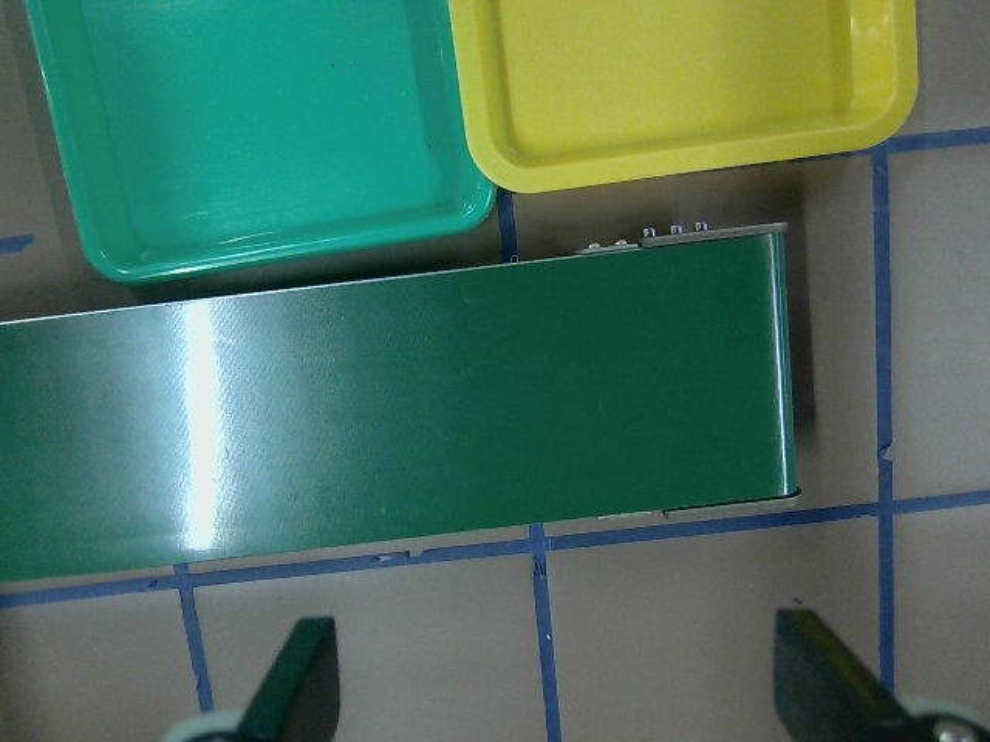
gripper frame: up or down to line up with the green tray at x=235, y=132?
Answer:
up
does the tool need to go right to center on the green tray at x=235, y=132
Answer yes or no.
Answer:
no
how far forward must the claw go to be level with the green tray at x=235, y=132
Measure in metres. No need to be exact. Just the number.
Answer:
0.30
